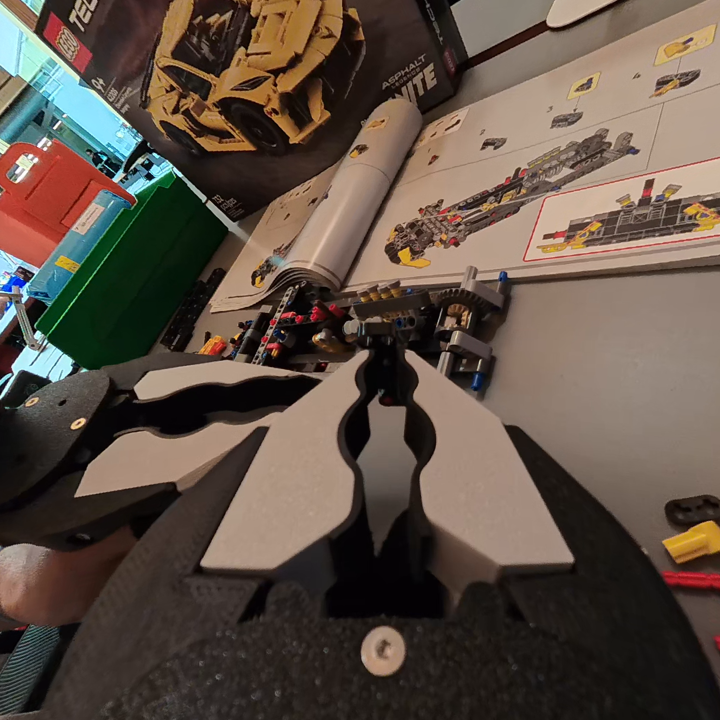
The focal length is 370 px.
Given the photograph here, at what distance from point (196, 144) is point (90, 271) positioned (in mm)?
320

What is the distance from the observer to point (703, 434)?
0.386 feet

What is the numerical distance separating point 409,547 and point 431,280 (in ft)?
0.539

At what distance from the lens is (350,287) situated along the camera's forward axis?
0.308 m

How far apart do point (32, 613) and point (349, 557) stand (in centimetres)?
22.0

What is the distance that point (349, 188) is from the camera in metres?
0.328

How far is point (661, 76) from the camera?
0.703ft

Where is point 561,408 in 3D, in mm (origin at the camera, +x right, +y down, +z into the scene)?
(88, 21, 154)

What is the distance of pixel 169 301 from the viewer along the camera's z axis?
0.580 m

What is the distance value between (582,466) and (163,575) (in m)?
0.141

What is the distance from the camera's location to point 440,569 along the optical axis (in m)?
0.067

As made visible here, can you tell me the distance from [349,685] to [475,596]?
0.023 m

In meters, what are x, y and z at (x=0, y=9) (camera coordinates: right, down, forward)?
(-3.304, -3.228, 4.126)

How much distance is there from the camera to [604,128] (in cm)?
22.1

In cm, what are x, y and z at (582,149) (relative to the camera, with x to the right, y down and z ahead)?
(13.3, -12.4, 22.3)

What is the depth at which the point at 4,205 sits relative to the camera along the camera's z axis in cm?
119.4

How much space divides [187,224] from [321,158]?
232 mm

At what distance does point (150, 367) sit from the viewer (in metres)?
0.191
